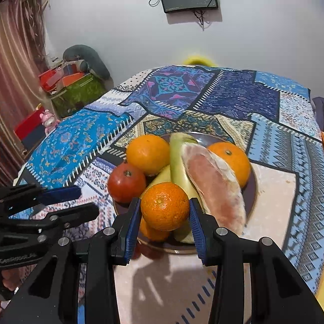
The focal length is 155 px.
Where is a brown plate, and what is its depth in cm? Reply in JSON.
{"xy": [252, 189], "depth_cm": 16.5}
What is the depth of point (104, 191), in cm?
22.1
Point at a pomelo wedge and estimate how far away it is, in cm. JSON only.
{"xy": [215, 184], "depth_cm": 13.1}
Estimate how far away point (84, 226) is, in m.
0.19
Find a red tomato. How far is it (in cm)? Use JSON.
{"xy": [126, 182], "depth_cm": 16.7}
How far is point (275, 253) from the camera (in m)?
0.05
